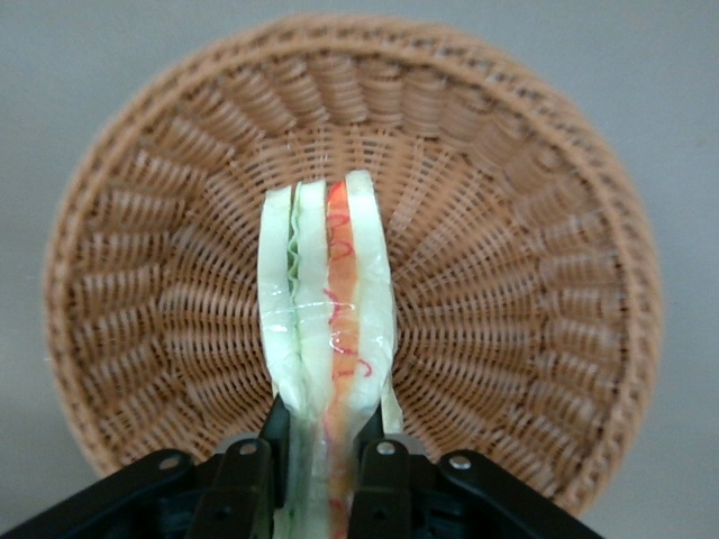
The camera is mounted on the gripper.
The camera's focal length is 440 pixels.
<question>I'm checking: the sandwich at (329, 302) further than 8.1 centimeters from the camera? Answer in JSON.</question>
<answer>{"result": true}</answer>
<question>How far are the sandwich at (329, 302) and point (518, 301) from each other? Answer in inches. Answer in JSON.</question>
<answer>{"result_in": 5.1}</answer>
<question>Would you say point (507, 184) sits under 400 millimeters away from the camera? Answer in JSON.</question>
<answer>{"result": true}</answer>
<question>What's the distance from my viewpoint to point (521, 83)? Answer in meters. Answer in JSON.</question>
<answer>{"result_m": 0.178}</answer>
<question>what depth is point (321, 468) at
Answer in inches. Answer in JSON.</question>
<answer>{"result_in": 5.4}</answer>
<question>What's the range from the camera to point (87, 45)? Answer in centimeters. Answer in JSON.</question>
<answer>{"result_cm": 23.7}</answer>
